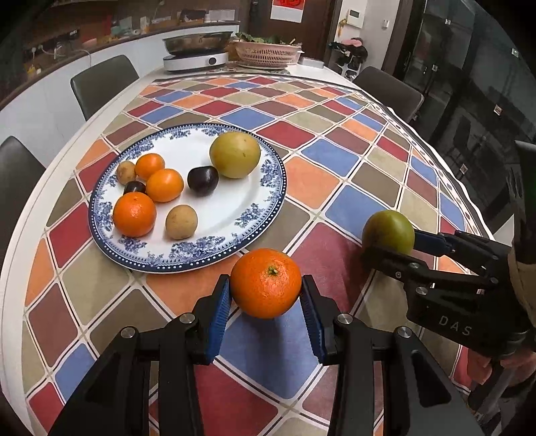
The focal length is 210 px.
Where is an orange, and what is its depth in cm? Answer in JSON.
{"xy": [266, 283], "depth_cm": 9.7}
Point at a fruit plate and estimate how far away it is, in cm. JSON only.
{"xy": [234, 214], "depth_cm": 17.9}
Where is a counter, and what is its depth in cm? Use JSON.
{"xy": [335, 161], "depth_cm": 25.4}
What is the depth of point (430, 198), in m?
0.247
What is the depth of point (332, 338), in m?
0.069
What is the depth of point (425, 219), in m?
0.215
